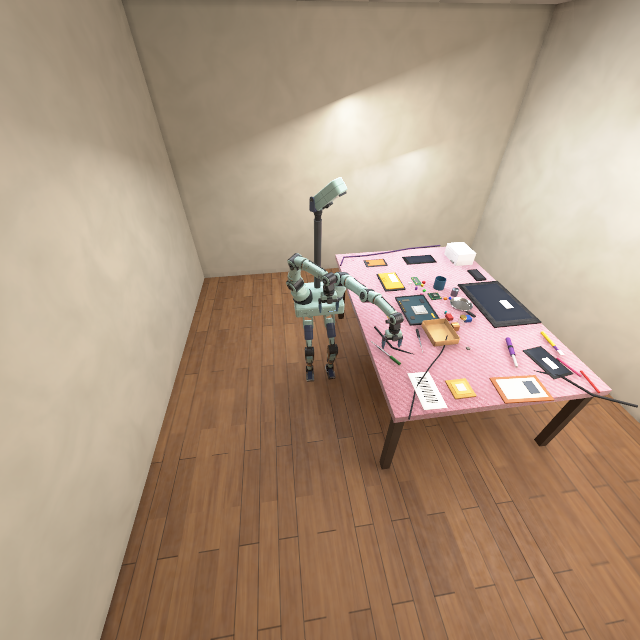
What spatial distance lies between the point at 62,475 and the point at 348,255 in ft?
8.496

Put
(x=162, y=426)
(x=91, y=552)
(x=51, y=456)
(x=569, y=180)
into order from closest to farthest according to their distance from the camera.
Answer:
(x=51, y=456), (x=91, y=552), (x=162, y=426), (x=569, y=180)

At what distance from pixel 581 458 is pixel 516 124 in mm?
3447

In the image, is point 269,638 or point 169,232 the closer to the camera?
point 269,638

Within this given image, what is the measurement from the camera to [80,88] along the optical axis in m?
1.794

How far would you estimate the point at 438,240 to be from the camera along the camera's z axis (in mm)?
4261

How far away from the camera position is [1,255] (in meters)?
1.194

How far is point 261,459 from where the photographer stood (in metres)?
2.231

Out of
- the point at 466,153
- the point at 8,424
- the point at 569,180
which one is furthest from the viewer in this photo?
the point at 466,153

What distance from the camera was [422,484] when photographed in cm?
209.2

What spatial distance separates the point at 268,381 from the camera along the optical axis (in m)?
2.780

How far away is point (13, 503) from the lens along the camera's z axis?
1.149 metres

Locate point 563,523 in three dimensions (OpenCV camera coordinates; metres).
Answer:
(1.550, 1.295, 1.911)

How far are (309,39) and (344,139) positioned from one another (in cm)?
87.9

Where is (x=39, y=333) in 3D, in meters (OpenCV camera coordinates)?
(-1.252, 0.060, 1.339)

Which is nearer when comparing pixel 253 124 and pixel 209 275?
pixel 253 124

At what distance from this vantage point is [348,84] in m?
2.981

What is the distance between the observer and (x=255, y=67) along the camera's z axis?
9.200 ft

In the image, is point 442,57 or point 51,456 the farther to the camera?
point 442,57

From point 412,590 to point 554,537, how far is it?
0.965 m

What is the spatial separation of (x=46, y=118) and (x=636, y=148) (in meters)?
3.872

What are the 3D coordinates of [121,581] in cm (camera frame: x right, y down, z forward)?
(-112.9, 148.8, 170.8)

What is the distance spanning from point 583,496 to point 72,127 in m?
3.921
